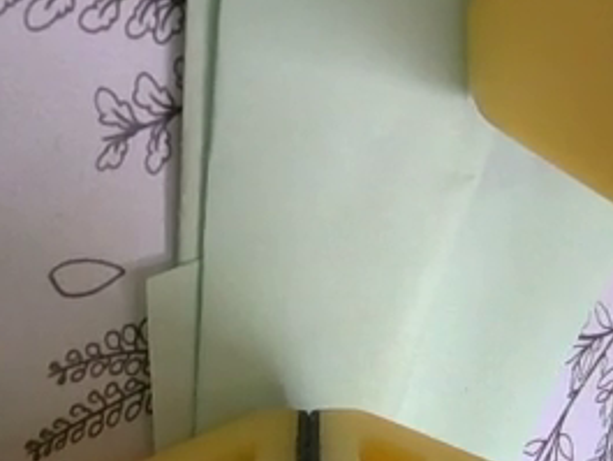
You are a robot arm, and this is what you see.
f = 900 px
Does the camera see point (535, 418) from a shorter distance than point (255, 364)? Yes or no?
no
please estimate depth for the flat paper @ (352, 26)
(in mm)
94 millimeters
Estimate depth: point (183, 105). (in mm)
82 millimeters
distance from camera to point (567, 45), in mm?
83 millimeters
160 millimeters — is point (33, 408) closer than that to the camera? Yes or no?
yes
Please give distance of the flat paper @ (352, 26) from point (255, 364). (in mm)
37 millimeters
